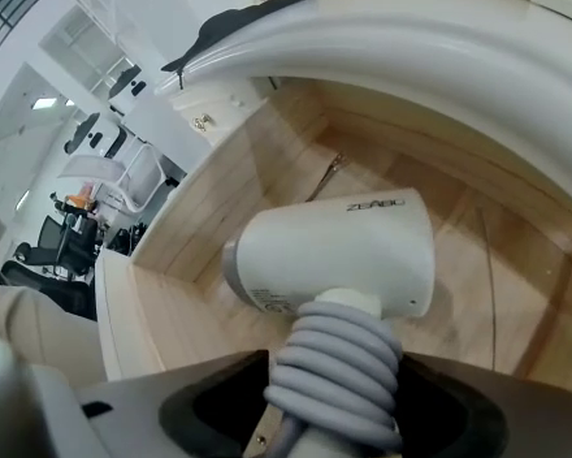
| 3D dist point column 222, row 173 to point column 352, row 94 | 14 centimeters. |
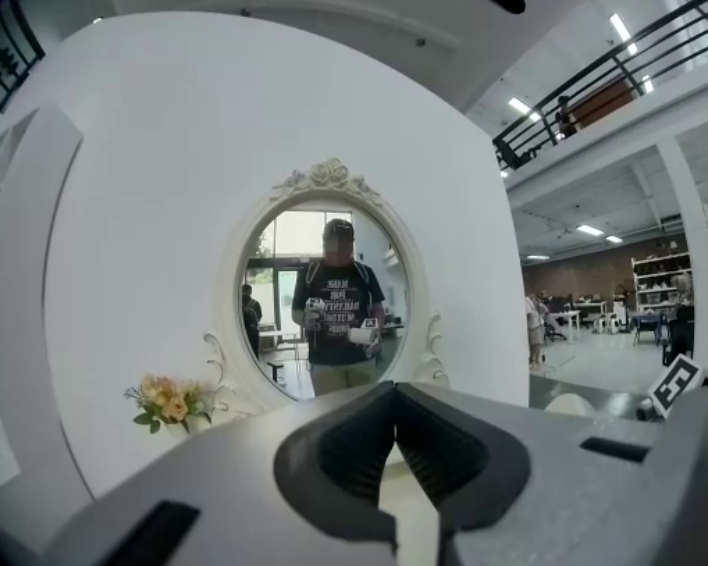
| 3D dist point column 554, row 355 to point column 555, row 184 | 324 centimeters. |
